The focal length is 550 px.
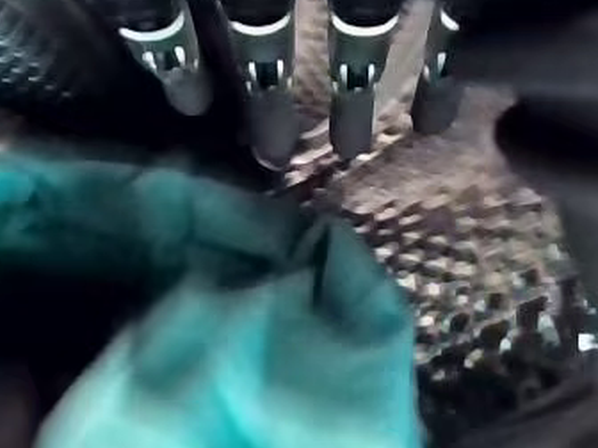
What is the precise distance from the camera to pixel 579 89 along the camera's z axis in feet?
0.19

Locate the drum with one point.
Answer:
(472,255)

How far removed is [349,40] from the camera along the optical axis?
0.13 meters

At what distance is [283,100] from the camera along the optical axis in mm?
172

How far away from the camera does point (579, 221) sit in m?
0.07

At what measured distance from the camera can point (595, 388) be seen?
16.7 cm

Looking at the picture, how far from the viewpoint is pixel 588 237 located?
7.2 cm
